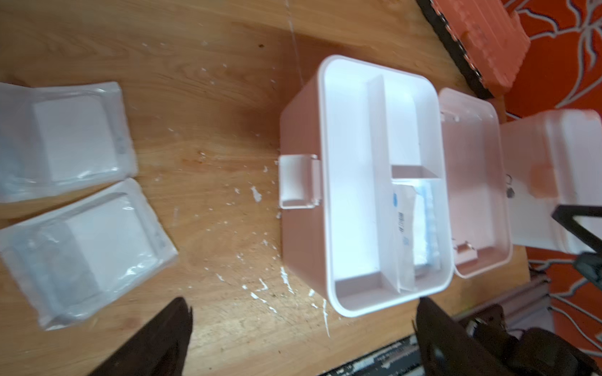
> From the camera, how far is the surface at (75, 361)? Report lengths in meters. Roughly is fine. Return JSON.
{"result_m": 0.24}
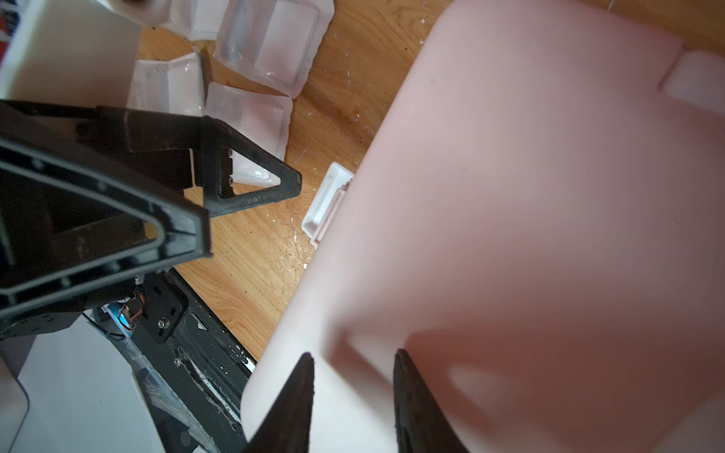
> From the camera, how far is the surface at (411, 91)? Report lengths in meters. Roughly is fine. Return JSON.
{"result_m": 0.10}
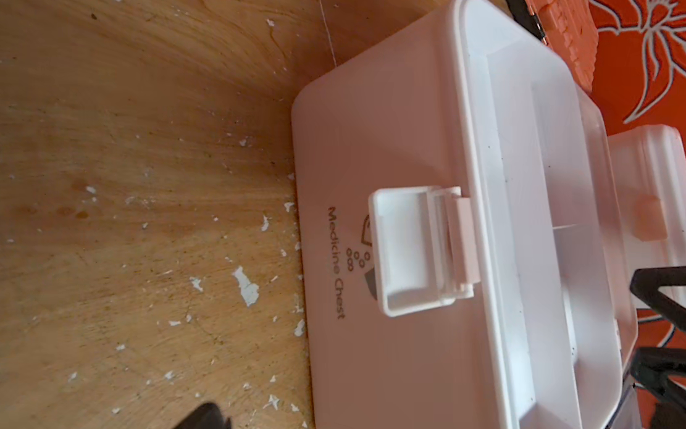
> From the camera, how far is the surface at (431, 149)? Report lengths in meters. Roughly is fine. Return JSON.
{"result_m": 0.17}
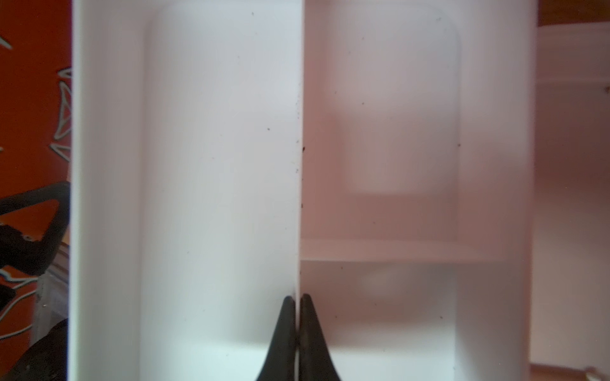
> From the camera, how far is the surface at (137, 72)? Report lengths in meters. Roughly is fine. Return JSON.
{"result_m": 0.09}
